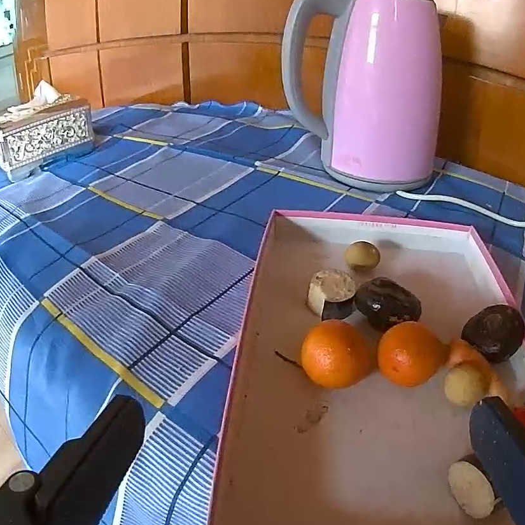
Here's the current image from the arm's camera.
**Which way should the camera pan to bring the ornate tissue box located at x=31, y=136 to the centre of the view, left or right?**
Left

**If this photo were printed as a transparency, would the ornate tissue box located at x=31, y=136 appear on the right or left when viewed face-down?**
Right

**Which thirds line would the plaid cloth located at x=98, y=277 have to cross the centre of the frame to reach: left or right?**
Right

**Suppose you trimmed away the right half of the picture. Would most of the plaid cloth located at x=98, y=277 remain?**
Yes

